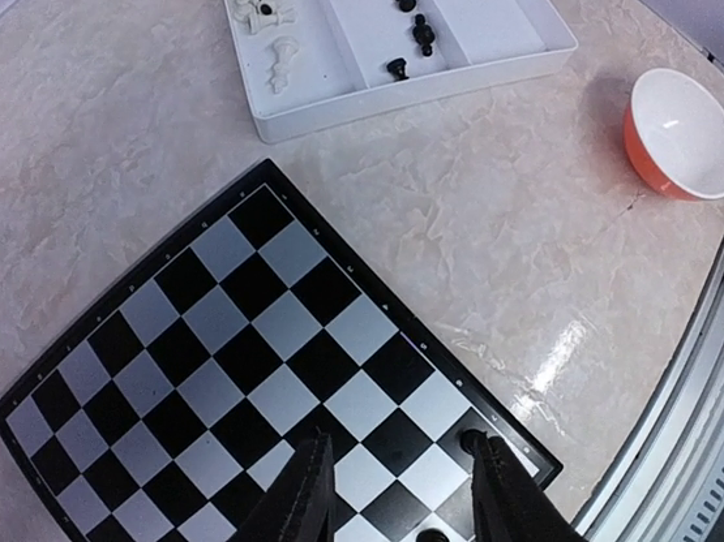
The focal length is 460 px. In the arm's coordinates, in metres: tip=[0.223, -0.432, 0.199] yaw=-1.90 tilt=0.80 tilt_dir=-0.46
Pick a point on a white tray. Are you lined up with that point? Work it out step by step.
White tray: pixel (501, 33)
Where the gripper would land if it went straight down: (363, 414)
Offset right in the image ≈ 0.122 m
Offset up in the image ≈ 0.305 m
Image right, in the arm's axes = (cos(yaw), sin(yaw)) = (cos(-1.90), sin(-1.90)) = (-0.323, -0.946)
Image up, in the arm's axes = (-sin(yaw), cos(yaw)) = (0.946, -0.323)
Move = offset right × image right + offset up × image up = 0.122 × (-0.323, -0.946) + 0.305 × (0.946, -0.323) = (0.249, -0.214) m
Target = tip + move = (0.223, -0.432) + (0.249, -0.214) = (0.472, -0.646) m
Distance to move = √(0.249² + (-0.214)²) = 0.328 m
Lined up (within 0.02 m)? 0.328 ≥ 0.02, so no
